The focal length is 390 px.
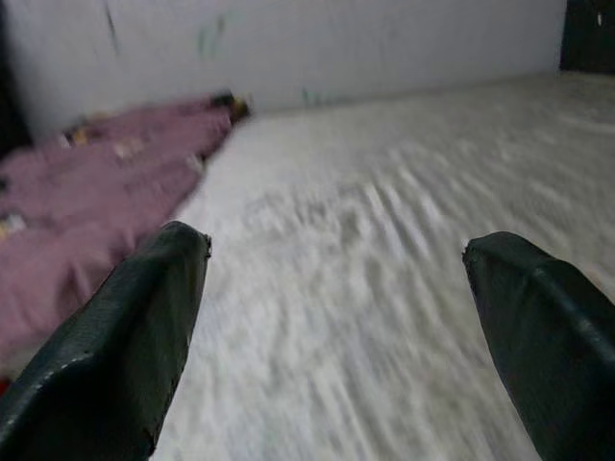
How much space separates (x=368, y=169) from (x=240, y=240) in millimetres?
290

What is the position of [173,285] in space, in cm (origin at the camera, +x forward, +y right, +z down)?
(7.6, -2.7, 1.2)

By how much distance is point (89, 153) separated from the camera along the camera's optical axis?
100.8 centimetres

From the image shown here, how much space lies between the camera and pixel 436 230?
45.2 cm

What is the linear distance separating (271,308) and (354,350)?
0.094 meters

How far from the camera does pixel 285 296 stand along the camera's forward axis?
0.370 m

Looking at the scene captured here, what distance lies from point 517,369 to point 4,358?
371 mm

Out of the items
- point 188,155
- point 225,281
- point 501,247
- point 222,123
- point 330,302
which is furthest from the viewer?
point 222,123

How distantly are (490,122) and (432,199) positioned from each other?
1.520ft

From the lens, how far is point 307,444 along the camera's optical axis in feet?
0.754

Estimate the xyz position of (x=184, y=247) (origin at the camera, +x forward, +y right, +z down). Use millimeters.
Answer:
(86, -28, 5)

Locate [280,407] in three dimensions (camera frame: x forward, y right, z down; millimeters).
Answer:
(255, -19, 120)

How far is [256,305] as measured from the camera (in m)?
0.362

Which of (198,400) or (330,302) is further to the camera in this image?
(330,302)

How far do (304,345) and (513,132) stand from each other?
2.289 ft

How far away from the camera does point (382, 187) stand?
59.6 centimetres

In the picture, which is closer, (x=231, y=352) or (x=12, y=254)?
(x=231, y=352)

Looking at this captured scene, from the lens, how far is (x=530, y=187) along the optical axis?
528 millimetres

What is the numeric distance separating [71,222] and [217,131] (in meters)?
0.574

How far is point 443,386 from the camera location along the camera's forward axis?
0.838 ft

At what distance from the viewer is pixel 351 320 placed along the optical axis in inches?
12.84

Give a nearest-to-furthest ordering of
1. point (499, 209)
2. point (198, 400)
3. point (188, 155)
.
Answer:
point (198, 400) → point (499, 209) → point (188, 155)

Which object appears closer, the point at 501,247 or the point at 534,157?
the point at 501,247
